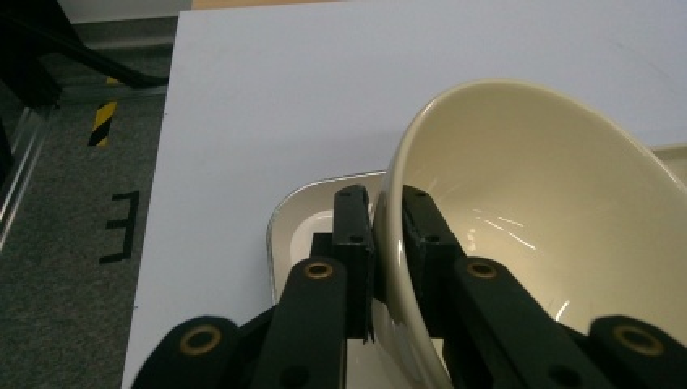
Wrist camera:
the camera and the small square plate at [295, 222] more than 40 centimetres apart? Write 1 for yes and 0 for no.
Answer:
0
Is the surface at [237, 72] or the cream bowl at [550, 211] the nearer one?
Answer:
The nearer one is the cream bowl at [550, 211].
